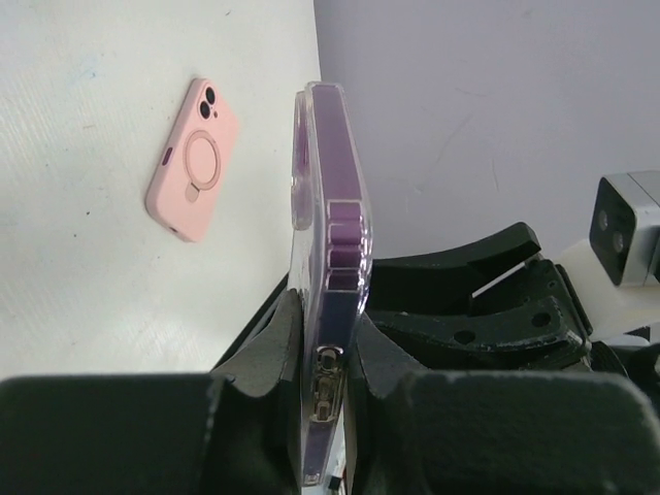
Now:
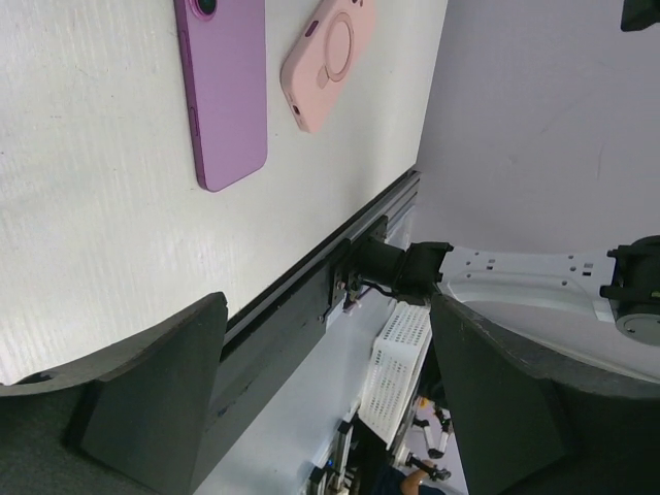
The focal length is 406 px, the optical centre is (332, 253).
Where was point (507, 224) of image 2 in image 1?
[432, 247]
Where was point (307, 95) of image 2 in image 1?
[180, 214]
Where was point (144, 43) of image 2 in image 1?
out of view
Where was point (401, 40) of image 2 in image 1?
[276, 121]
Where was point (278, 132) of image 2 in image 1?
[160, 254]
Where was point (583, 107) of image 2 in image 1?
[462, 133]
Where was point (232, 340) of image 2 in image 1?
hidden
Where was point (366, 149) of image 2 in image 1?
[269, 226]
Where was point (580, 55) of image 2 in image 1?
[445, 90]
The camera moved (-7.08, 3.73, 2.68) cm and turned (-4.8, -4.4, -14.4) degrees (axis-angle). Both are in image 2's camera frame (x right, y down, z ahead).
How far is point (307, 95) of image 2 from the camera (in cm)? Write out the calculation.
In image 1: (180, 214)
Lens distortion: small
With the camera's turn undone = (180, 214) rotated by (4.8, 4.4, 14.4) degrees = (231, 148)
Parallax in x = 231 - 307 = -76 px
Pixels from centre = 231 - 332 = -101 px
Depth = (focal length × move right - pixels from centre × move ahead) / parallax = (406 × (-7.08) - (-101) × 2.68) / (-76) = (-2874.48 - (-270.68)) / (-76) = -2603.8 / (-76) = 34.3 cm
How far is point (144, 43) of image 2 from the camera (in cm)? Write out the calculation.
In image 1: out of view, so can't triangulate
Estimated depth ≈ 20.3 cm
